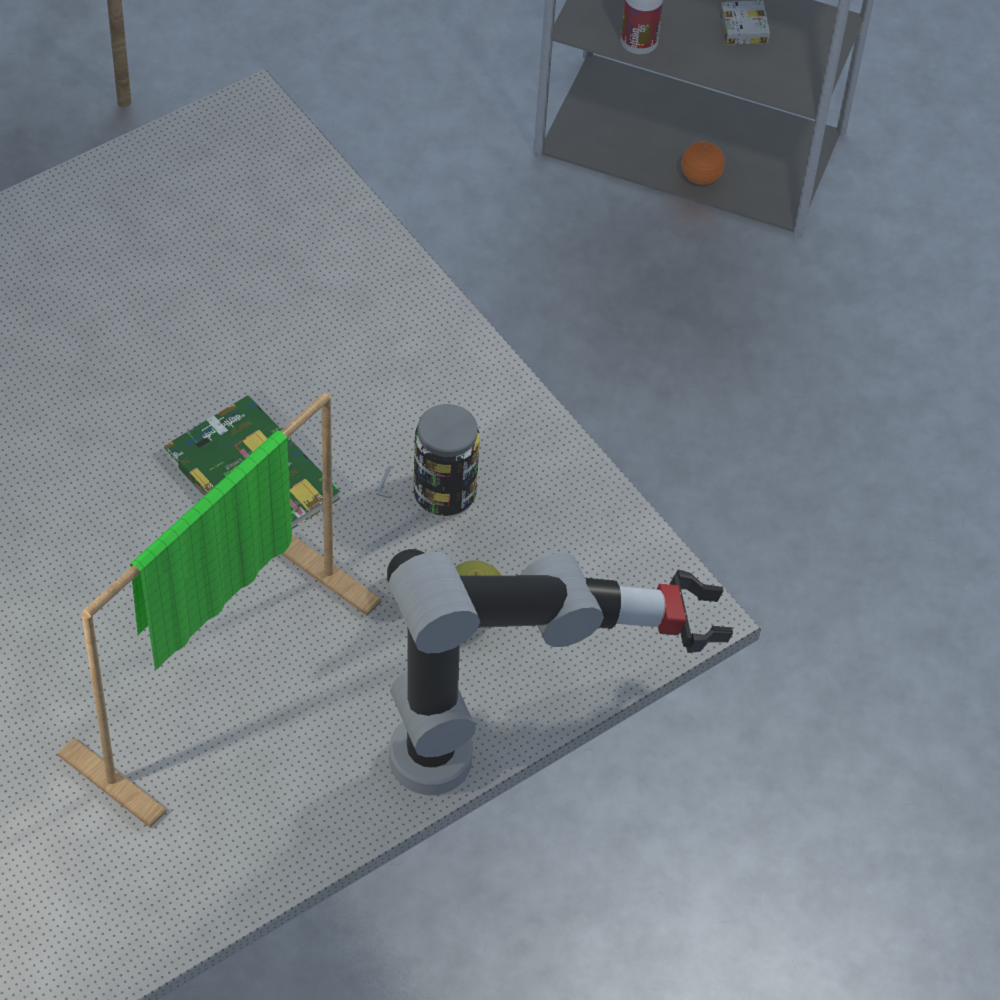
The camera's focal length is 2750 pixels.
### Estimate the camera's range to the jar at column 446, row 460.
3.64 m

### how much deeper in the frame is the surface at column 964, row 658 than the surface at column 383, row 439
0.91 m

### What's the straight distance from the jar at column 446, row 460 over to the surface at column 221, row 457?
0.34 m

